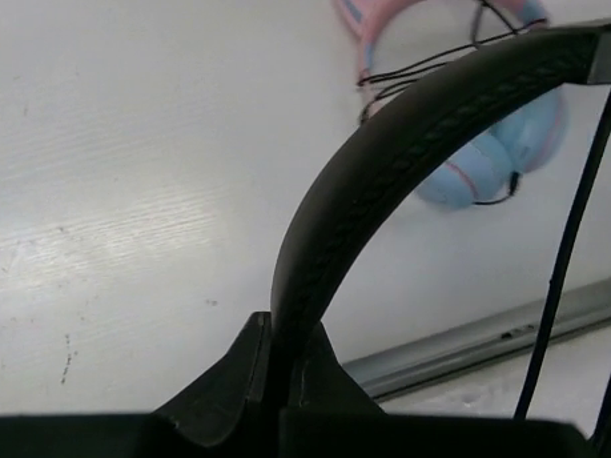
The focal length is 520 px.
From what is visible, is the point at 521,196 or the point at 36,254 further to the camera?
the point at 521,196

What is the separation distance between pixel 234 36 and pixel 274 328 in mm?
388

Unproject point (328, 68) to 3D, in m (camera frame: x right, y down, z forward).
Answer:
(0.020, -0.138, 0.463)

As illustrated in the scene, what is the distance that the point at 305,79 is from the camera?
0.459m

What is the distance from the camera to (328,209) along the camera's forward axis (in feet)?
0.356

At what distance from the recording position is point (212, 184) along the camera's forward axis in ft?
1.449

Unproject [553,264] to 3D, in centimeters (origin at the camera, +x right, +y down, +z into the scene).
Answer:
(23.4, 3.4, 48.8)

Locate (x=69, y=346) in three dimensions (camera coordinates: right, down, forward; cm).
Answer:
(-19.0, 9.5, 41.6)

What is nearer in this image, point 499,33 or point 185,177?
point 185,177

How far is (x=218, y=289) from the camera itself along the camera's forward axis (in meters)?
0.438

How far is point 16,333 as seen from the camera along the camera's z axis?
0.410 metres

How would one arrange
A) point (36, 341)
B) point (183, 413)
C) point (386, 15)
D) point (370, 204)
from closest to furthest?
point (183, 413)
point (370, 204)
point (36, 341)
point (386, 15)

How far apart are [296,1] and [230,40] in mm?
66

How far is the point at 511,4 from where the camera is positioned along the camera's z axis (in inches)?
18.42

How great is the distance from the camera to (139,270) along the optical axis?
16.86 inches

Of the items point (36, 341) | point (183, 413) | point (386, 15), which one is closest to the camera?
point (183, 413)

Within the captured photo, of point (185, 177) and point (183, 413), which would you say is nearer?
point (183, 413)

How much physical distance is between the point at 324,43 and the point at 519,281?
27.9cm

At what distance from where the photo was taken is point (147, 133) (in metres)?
0.436

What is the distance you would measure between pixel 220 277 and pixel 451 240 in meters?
0.209

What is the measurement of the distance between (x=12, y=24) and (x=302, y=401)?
45.1cm

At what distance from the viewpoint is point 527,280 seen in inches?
19.03

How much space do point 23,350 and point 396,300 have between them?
31.2 centimetres
